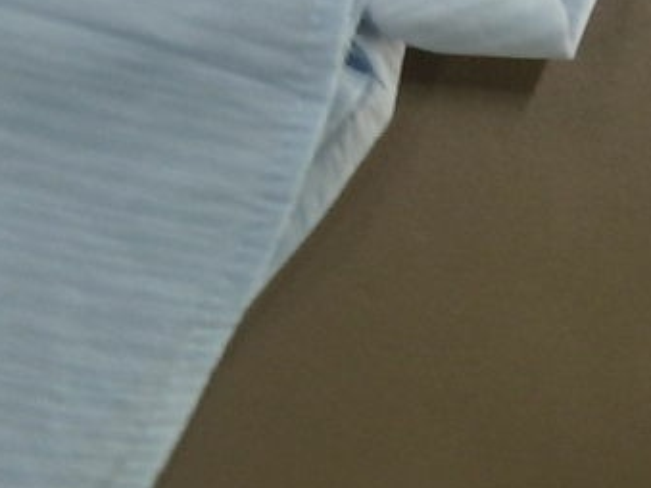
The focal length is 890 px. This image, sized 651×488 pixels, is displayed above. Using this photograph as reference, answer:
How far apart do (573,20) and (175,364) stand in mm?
113

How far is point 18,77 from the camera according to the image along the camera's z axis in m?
0.187

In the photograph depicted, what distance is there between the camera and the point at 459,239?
0.645ft

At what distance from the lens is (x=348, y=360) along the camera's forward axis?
0.195m

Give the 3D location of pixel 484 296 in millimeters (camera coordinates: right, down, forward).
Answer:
(36, 12, 197)

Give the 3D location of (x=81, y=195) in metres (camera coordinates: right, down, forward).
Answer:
(-0.050, -0.010, 0.189)

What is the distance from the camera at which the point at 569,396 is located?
19.8 centimetres

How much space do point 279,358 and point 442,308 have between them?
0.122 feet

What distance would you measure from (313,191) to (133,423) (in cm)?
6.1

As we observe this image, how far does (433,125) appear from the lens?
7.74 inches

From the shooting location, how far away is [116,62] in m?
0.187

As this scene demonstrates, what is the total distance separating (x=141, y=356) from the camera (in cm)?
19.0

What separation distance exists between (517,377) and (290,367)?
1.98 inches

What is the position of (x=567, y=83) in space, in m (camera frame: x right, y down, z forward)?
(0.055, -0.037, 0.198)

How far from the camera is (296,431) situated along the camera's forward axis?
0.639 feet

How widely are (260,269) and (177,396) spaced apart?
3.1cm

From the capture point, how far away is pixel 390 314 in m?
0.196

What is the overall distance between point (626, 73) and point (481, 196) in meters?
0.045
